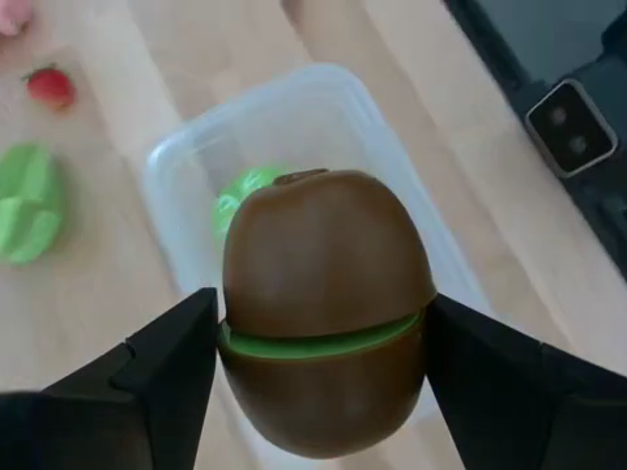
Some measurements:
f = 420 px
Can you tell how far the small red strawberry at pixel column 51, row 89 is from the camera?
277 mm.
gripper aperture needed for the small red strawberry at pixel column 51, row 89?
26 mm.
